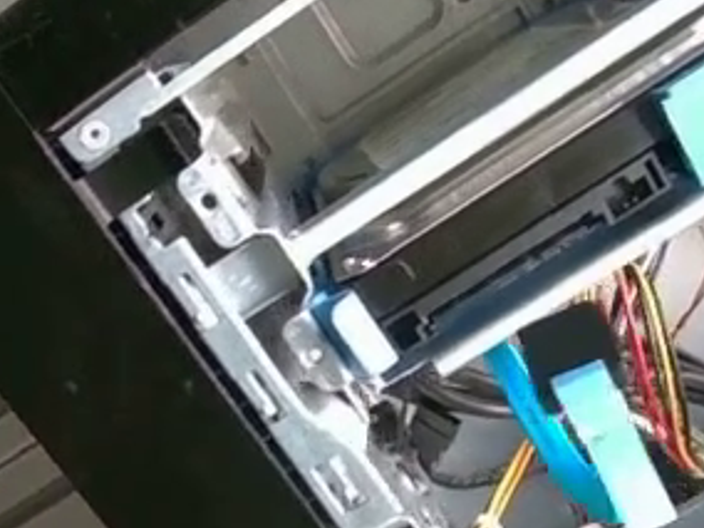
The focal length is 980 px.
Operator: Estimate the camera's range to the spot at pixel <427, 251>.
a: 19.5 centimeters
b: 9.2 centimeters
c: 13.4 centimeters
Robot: a
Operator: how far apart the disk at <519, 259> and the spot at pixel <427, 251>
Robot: 1.8 centimeters
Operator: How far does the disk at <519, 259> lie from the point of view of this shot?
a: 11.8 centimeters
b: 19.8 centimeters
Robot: b
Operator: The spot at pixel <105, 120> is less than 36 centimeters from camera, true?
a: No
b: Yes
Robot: b
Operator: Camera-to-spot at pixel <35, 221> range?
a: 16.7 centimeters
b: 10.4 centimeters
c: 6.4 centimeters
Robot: a
